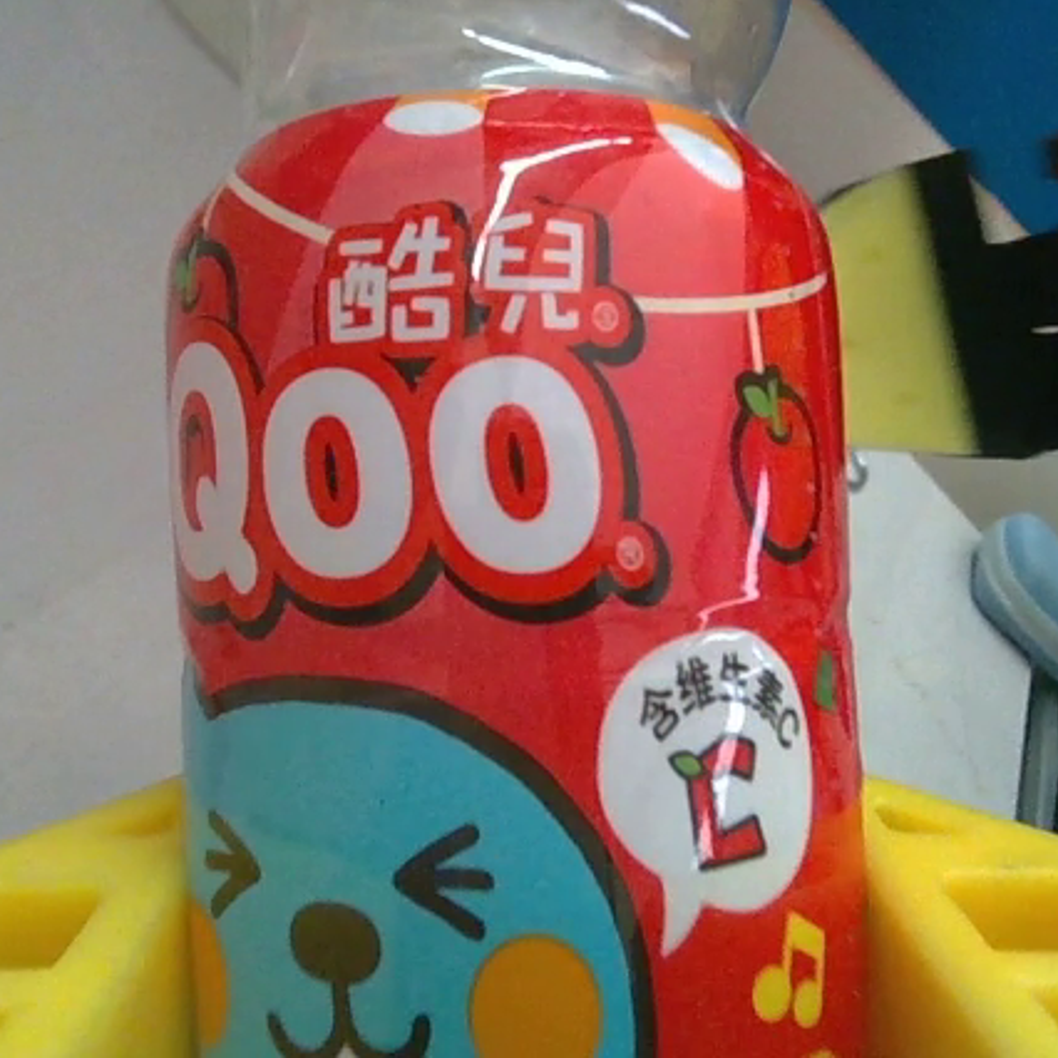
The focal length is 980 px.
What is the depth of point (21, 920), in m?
0.07
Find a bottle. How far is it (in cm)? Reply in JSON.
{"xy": [522, 771], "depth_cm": 5.8}
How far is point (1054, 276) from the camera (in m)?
0.18
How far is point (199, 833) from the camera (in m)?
0.07
